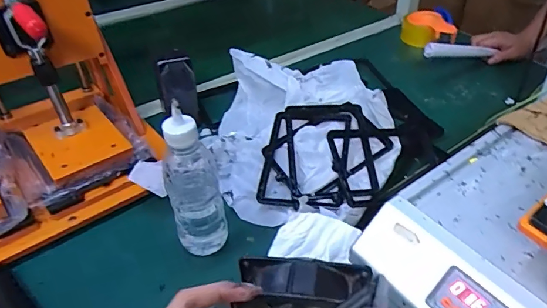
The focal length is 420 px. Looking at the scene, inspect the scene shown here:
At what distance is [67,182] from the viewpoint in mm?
576

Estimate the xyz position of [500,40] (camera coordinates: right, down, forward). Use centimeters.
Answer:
(50.9, -25.5, 88.7)

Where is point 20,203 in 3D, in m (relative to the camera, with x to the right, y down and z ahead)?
(-0.294, 0.058, 0.532)

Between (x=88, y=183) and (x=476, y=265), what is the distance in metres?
0.485

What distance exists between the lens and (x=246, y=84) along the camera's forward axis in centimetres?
75.0

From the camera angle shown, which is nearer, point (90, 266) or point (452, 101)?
point (90, 266)

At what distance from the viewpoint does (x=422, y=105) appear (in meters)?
0.789

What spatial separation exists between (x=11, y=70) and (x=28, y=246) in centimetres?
22.5

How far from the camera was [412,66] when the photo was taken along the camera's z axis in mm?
899

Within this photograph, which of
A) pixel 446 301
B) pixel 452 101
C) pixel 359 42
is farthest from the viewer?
pixel 359 42

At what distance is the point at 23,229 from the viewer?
540mm

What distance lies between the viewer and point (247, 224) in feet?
1.906

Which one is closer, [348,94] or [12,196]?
[12,196]

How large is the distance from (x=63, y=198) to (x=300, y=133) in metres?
0.327

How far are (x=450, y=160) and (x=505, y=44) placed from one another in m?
0.583

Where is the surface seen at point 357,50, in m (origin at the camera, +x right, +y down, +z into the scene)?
(0.201, -0.244, 0.971)

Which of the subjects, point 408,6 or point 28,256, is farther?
point 408,6

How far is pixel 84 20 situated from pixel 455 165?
522 millimetres

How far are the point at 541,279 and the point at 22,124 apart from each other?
69.8 cm

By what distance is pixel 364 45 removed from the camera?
38.88 inches

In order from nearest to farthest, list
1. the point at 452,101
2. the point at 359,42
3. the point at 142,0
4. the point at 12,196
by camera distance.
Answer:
the point at 12,196 → the point at 452,101 → the point at 359,42 → the point at 142,0

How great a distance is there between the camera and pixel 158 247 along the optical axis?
1.772 ft

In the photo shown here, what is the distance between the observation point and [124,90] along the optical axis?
2.260ft
